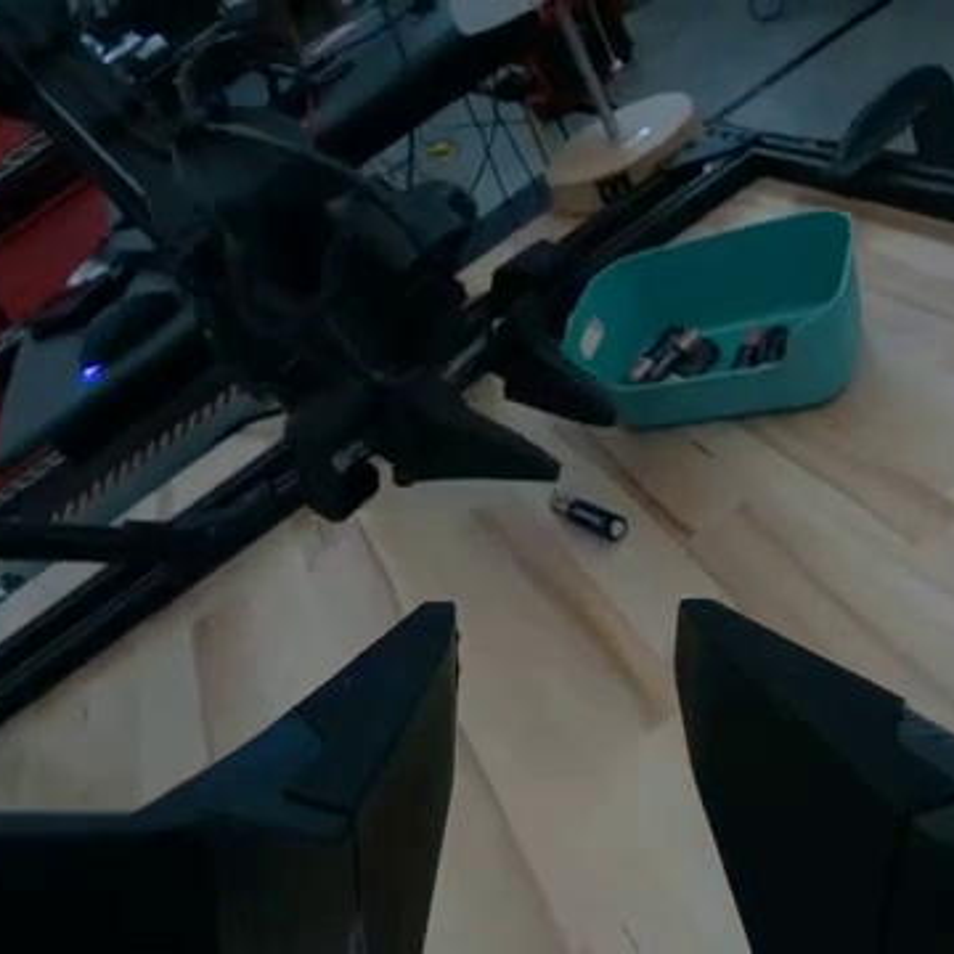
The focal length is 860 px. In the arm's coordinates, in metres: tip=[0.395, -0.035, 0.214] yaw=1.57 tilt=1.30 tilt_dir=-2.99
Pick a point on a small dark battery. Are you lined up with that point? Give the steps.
Small dark battery: pixel (608, 526)
Going straight down, the gripper lands: below the picture
Offset right in the picture ≈ -0.055 m
Offset up in the picture ≈ 0.260 m
Picture right, in the arm's axes = (cos(yaw), sin(yaw)) = (cos(1.57), sin(1.57)) = (0.001, 1.000)
Picture up, in the arm's axes = (-sin(yaw), cos(yaw)) = (-1.000, 0.001)
Move = offset right × picture right + offset up × picture up = -0.055 × (0.001, 1.000) + 0.260 × (-1.000, 0.001) = (-0.260, -0.055) m
New position = tip + move = (0.395, -0.035) + (-0.260, -0.055) = (0.135, -0.090) m
Length of the move = √((-0.260)² + (-0.055)²) = 0.266 m
Lined up (within 0.02 m)? 0.266 ≥ 0.02, so no
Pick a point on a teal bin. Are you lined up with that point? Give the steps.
Teal bin: pixel (761, 279)
Going straight down, the gripper lands: below the picture
Offset right in the picture ≈ 0.068 m
Offset up in the picture ≈ 0.388 m
Picture right, in the arm's axes = (cos(yaw), sin(yaw)) = (cos(1.57), sin(1.57)) = (0.001, 1.000)
Picture up, in the arm's axes = (-sin(yaw), cos(yaw)) = (-1.000, 0.001)
Move = offset right × picture right + offset up × picture up = 0.068 × (0.001, 1.000) + 0.388 × (-1.000, 0.001) = (-0.388, 0.068) m
New position = tip + move = (0.395, -0.035) + (-0.388, 0.068) = (0.007, 0.033) m
Length of the move = √((-0.388)² + 0.068²) = 0.394 m
Lined up (within 0.02 m)? 0.394 ≥ 0.02, so no
